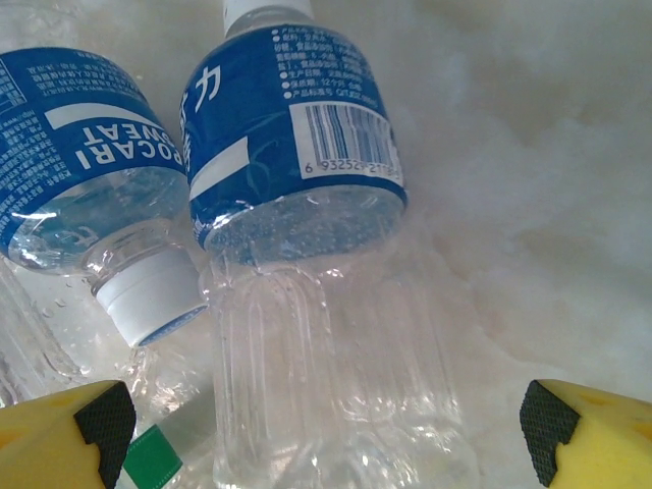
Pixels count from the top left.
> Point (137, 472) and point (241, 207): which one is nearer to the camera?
Point (241, 207).
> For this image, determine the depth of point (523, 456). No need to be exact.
0.14 meters.
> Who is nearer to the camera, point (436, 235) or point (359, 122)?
Point (359, 122).
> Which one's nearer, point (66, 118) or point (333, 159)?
Point (333, 159).
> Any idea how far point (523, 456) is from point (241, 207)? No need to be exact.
0.13 meters.
